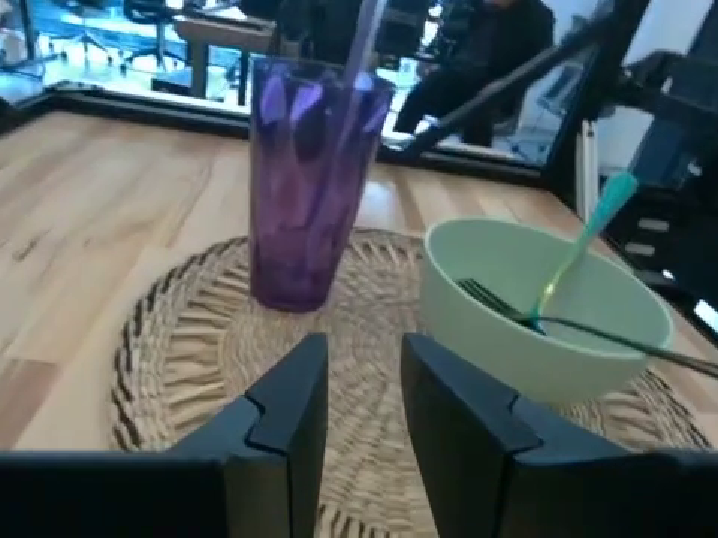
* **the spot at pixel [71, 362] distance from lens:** 26.9 cm.
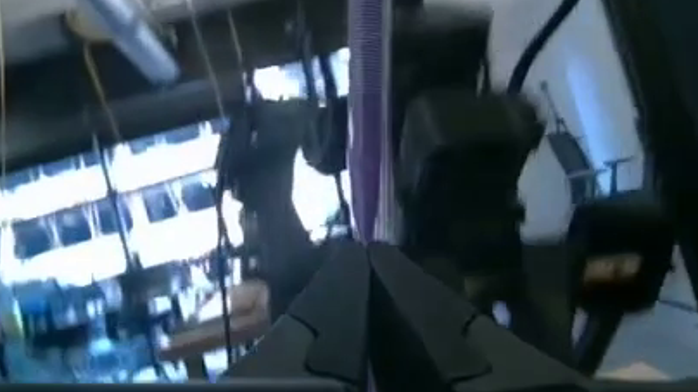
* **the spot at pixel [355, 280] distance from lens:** 8.8 cm.
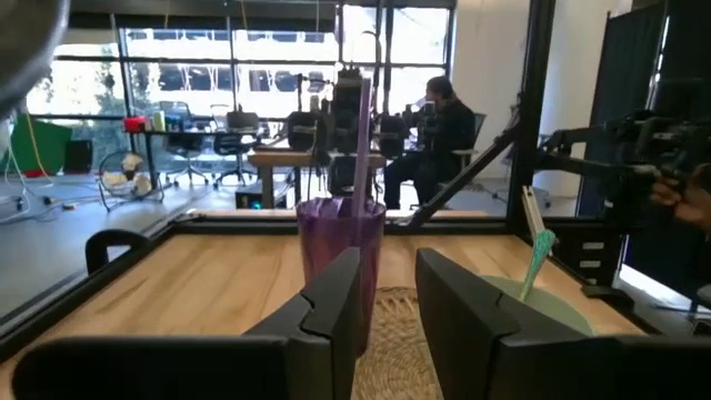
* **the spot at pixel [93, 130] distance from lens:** 429.8 cm.
